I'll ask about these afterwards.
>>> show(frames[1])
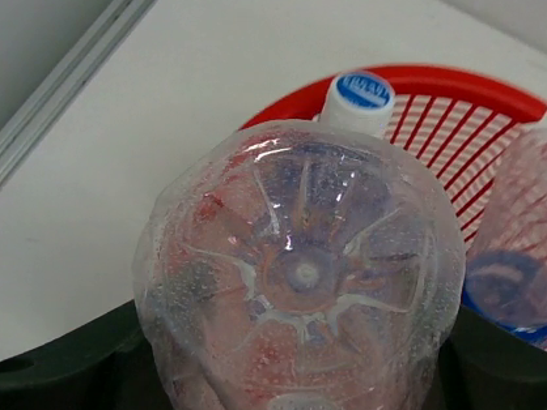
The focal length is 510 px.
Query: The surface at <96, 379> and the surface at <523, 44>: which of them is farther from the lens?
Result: the surface at <523, 44>
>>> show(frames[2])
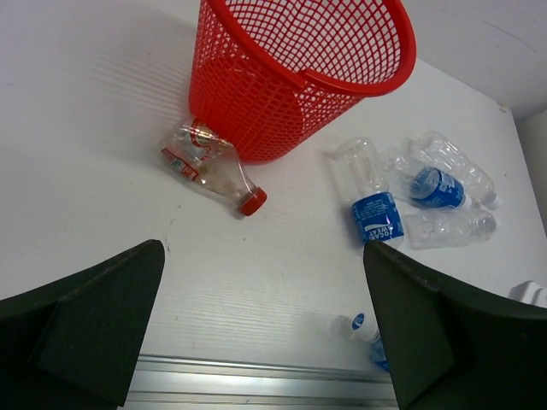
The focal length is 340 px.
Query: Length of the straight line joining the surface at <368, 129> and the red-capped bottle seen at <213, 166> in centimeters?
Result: 32.8 centimetres
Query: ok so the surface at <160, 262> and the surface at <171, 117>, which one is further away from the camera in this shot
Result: the surface at <171, 117>
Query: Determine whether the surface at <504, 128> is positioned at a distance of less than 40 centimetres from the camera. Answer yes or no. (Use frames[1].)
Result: yes
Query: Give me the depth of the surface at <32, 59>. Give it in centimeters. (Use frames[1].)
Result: 55.7 centimetres
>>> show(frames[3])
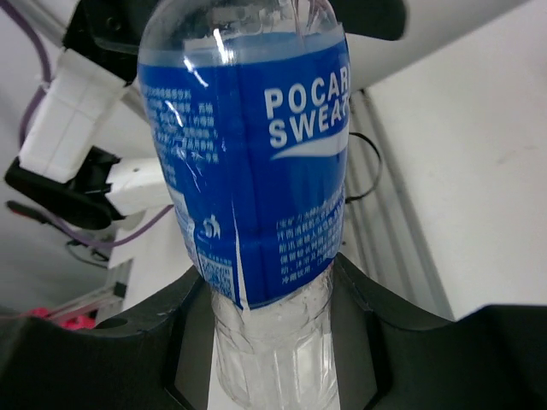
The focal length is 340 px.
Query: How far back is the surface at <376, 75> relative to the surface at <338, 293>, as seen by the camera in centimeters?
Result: 52.7 centimetres
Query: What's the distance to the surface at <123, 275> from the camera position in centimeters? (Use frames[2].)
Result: 11.2 centimetres
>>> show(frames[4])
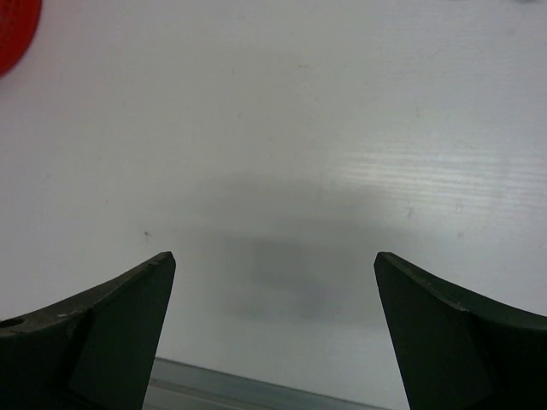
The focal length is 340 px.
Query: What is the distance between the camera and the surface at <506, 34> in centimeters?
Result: 24.3 centimetres
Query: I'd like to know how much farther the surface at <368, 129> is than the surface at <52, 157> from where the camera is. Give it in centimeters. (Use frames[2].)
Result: 24.1 centimetres
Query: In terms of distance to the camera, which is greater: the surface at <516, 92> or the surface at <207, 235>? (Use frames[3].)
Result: the surface at <516, 92>
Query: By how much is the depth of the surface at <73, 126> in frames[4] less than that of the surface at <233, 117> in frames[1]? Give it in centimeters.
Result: 16.1 centimetres
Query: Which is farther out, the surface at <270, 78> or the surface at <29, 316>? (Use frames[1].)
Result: the surface at <270, 78>
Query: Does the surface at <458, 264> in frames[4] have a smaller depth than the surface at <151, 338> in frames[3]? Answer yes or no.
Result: no
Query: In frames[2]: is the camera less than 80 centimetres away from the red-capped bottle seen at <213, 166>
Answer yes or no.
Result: yes
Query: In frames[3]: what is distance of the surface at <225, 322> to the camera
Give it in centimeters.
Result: 11.8 centimetres
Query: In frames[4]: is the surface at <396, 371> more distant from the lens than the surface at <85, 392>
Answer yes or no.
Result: yes
